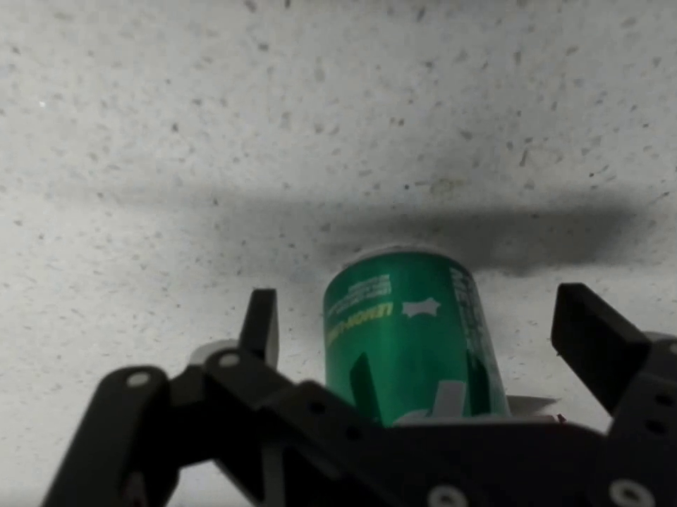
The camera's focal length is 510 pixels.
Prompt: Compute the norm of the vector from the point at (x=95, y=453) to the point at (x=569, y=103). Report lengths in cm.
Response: Around 13.6 centimetres

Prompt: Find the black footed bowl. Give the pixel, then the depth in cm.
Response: Not in view

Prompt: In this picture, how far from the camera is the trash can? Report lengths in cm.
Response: Not found

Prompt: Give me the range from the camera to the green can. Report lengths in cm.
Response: Around 15.9 centimetres

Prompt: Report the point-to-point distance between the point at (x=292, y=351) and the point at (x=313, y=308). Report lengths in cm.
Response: Around 3.6 centimetres

